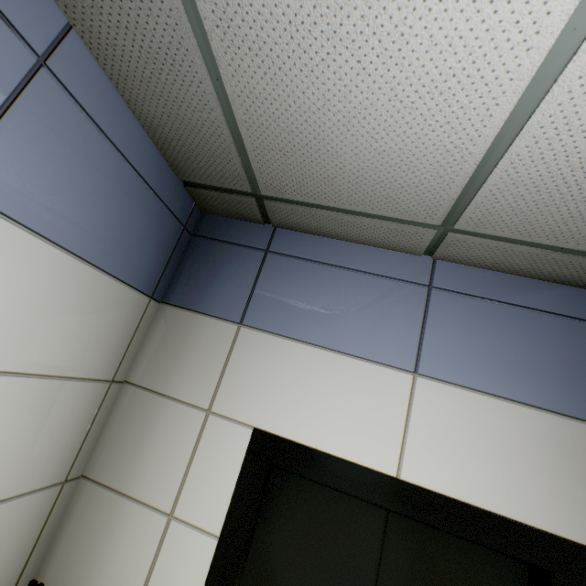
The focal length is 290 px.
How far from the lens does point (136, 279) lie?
1.61m

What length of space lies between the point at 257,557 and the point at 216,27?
85.3 inches

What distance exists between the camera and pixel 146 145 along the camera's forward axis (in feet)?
4.79

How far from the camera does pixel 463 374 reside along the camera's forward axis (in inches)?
59.0

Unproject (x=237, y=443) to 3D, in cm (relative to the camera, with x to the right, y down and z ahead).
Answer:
(-29, 78, 152)

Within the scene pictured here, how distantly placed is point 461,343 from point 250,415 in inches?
46.5

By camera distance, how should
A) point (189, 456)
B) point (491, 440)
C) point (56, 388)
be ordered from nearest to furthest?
1. point (56, 388)
2. point (491, 440)
3. point (189, 456)

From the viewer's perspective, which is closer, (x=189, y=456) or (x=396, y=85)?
(x=396, y=85)

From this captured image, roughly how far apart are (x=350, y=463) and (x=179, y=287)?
139 cm

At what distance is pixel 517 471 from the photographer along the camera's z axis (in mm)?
1334

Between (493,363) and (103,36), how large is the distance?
2156mm

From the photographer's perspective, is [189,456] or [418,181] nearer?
[418,181]

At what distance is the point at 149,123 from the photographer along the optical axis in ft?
4.48

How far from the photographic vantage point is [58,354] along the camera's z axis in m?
1.27

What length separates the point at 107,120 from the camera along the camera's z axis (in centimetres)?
123

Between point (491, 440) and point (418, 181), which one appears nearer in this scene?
point (418, 181)

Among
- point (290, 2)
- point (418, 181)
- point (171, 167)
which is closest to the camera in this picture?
point (290, 2)

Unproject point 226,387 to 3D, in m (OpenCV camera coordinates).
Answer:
(-0.37, 0.52, 1.62)

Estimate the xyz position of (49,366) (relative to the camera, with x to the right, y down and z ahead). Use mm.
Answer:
(-1033, 313, 1245)

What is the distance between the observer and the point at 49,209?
110 cm

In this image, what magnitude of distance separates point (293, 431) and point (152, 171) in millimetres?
1536

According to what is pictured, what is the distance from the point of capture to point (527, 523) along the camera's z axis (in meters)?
1.27

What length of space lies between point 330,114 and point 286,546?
1922 millimetres
